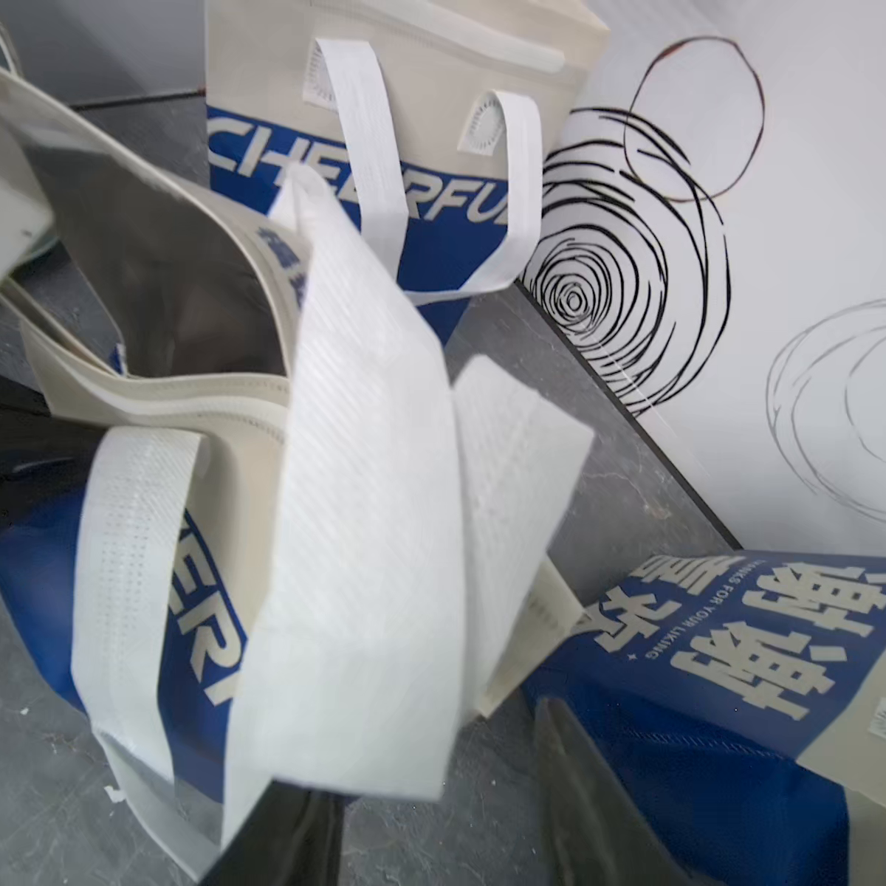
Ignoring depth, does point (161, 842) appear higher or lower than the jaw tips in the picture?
Lower.
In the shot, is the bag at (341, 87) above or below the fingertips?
Above.
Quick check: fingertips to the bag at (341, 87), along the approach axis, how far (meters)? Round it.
0.20 meters.
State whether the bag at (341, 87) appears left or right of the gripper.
Left.
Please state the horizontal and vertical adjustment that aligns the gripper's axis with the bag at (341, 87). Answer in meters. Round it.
Left 0.05 meters, up 0.12 meters.
